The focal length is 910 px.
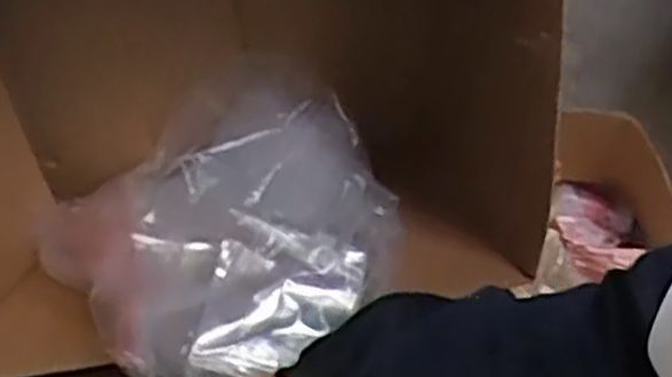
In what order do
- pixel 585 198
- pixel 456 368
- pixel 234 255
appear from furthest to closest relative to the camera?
pixel 585 198
pixel 234 255
pixel 456 368

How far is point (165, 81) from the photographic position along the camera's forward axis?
0.516m

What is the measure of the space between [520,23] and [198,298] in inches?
7.46

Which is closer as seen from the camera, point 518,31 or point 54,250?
point 518,31

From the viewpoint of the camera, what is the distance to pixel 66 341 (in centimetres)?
44.5

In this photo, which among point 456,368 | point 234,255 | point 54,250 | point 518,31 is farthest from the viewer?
point 54,250

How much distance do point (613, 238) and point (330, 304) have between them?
4.427 feet

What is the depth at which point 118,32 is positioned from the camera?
0.500 metres

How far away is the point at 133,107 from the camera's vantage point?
0.514 m

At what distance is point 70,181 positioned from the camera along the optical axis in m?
0.521

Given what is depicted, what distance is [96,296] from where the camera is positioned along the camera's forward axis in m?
0.426

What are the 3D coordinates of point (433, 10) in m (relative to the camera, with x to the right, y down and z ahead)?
(0.045, -0.082, 0.417)

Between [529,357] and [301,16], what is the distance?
0.229 metres

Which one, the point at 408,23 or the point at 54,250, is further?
the point at 54,250

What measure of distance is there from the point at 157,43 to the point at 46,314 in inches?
6.23

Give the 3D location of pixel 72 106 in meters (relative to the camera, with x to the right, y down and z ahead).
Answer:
(-0.146, -0.045, 0.510)

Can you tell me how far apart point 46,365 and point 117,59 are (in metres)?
0.169

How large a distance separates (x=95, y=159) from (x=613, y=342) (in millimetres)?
311

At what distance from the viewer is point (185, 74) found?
20.29 inches

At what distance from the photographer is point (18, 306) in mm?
454

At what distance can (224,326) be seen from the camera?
42.0 centimetres

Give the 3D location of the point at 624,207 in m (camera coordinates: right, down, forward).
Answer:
(0.545, 0.036, 1.703)
